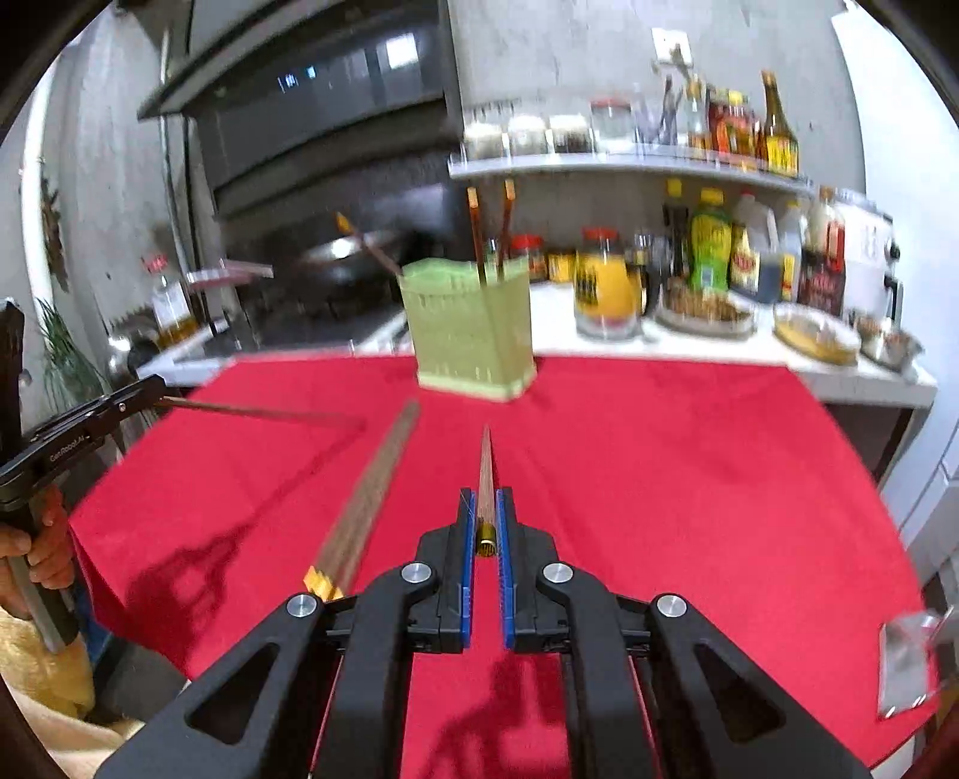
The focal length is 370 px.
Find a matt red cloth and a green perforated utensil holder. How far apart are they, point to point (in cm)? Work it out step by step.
Matt red cloth: pixel (714, 485), depth ≈ 25.8 cm
Green perforated utensil holder: pixel (471, 334), depth ≈ 38.7 cm
Offset across the image ≈ 24.8 cm
Depth offset = 38.7 - 25.8 = 12.9 cm
Total distance = √(offset across the image² + depth offset²) = √(24.8² + 12.9²) = 28.0 cm
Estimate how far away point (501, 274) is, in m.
0.348
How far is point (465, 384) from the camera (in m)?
0.429
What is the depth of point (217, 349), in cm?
77.2
